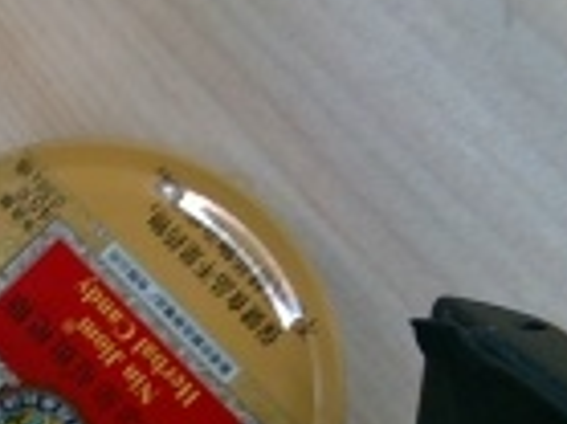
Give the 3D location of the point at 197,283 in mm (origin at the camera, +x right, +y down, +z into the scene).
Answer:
(-12, 10, 120)

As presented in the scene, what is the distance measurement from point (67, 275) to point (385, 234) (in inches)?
2.18

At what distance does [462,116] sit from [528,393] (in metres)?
0.077

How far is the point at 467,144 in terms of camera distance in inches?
6.07

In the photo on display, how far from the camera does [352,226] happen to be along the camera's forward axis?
0.149 meters

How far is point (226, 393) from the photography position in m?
0.119

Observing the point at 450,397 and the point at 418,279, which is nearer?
the point at 450,397

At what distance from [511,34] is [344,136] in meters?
0.031

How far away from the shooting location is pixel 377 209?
5.91 inches

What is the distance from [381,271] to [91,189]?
52 mm

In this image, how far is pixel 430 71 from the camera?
154 millimetres

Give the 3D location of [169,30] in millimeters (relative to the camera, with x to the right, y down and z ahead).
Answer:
(-19, -29, 147)

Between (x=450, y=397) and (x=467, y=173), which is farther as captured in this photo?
(x=467, y=173)

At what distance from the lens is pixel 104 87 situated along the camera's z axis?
144mm

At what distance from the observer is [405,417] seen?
0.482 ft

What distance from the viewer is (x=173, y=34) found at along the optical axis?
0.482 feet

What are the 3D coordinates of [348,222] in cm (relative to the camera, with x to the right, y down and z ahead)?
(0.9, 0.2, 14.9)

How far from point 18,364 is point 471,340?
57mm

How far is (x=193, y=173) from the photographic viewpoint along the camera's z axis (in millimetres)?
122
